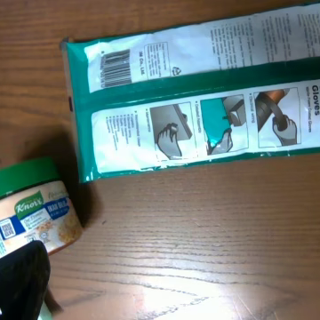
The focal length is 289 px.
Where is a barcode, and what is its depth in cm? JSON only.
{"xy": [115, 65], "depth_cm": 27.7}
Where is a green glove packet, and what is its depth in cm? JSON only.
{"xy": [235, 89], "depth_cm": 25.9}
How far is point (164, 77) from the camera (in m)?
0.268
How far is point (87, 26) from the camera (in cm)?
29.6
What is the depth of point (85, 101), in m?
0.284
